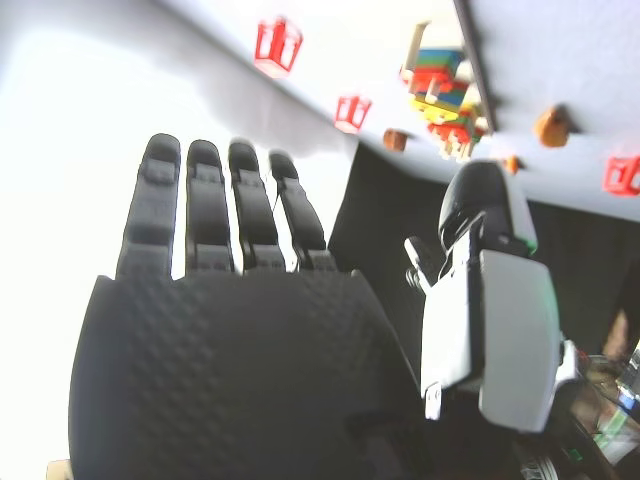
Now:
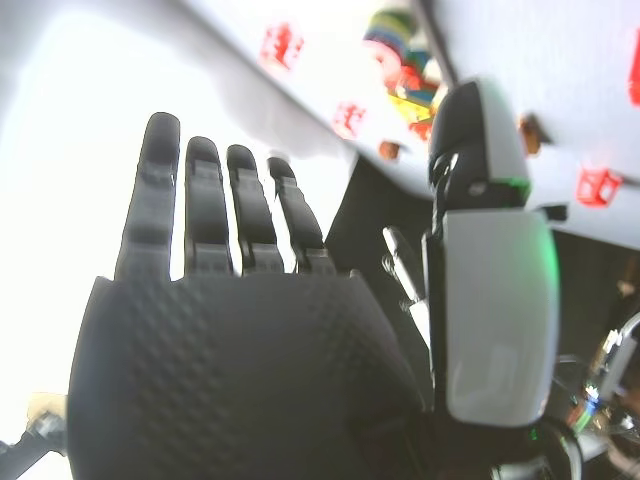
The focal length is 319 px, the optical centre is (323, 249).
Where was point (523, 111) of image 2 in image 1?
[553, 103]
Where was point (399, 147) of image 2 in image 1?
[407, 137]
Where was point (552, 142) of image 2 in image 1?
[582, 132]
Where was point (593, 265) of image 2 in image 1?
[604, 236]
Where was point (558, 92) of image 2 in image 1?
[597, 85]
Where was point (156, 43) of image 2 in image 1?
[136, 49]
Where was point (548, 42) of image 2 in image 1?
[596, 35]
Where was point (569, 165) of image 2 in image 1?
[596, 153]
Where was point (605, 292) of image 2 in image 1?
[617, 262]
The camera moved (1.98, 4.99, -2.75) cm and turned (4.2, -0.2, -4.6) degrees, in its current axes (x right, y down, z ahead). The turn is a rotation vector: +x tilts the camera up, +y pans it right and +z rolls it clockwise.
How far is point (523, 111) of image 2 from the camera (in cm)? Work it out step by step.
Same point in image 1: (553, 103)
Lens distortion: too large to triangulate
Estimated depth ~ 35.2 cm
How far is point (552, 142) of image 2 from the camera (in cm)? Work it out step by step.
Same point in image 1: (582, 132)
Lens distortion: too large to triangulate
Estimated depth ~ 38.9 cm
